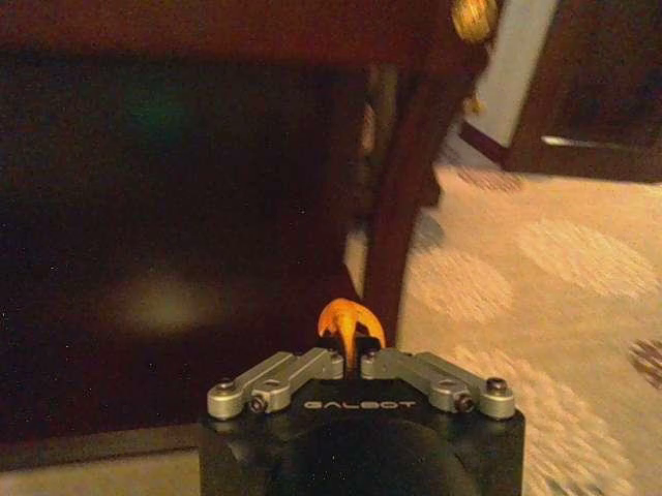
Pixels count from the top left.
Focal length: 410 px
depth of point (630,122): 169 centimetres
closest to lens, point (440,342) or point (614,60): point (440,342)
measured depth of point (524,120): 168 centimetres
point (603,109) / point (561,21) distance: 42 centimetres
